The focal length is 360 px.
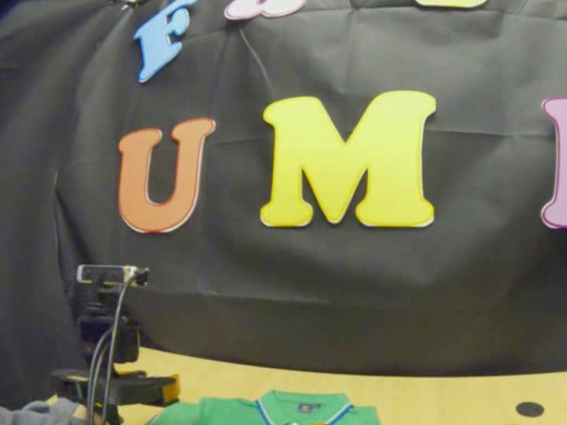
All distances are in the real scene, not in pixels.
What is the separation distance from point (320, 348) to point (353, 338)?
83mm

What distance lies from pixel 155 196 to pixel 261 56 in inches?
17.71

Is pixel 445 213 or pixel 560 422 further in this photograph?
pixel 445 213

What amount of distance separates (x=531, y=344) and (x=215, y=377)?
0.72m

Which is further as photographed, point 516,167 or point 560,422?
point 516,167

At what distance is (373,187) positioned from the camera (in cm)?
67.7

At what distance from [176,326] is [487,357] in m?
0.76

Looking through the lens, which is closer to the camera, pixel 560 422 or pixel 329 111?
pixel 560 422

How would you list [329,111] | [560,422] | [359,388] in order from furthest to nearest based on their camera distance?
[329,111]
[359,388]
[560,422]

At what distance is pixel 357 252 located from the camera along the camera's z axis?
0.68 m

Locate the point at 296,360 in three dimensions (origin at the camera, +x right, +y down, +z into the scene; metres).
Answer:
(0.012, 0.375, 0.744)

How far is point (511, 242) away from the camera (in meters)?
0.56

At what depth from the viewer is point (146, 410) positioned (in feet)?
1.94

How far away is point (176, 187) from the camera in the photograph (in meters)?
0.85

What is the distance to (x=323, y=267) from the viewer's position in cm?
71.0

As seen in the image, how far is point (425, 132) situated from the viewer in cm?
64.6

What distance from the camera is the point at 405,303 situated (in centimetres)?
64.5

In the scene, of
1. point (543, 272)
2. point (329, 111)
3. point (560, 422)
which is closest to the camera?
point (560, 422)

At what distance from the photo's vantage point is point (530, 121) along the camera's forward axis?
566 millimetres

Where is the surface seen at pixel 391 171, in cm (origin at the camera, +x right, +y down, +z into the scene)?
(20.5, -9.5, 66.5)

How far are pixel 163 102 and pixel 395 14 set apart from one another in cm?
61.4

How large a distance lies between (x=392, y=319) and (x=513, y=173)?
419mm

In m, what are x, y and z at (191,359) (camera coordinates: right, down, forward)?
(-0.271, 0.401, 0.831)
